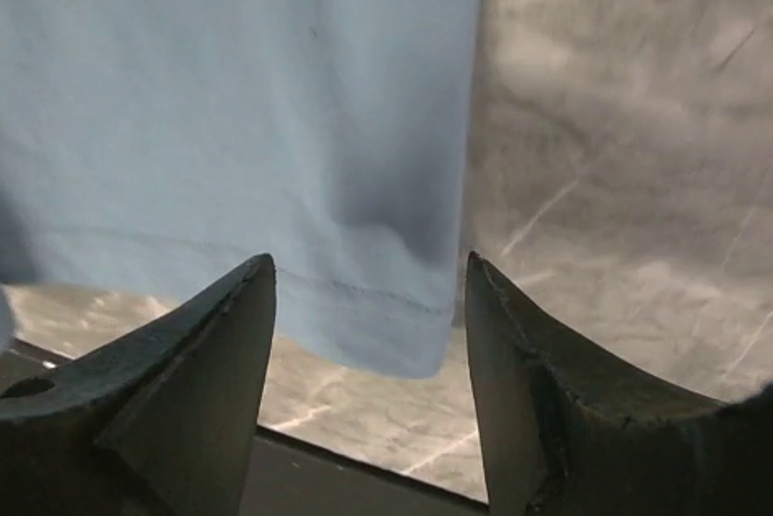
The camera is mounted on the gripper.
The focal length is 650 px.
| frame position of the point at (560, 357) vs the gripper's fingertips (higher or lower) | lower |
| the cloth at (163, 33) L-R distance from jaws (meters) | left 0.052 |
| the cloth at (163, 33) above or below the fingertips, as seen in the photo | above |
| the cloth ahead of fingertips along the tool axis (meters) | 0.053 |
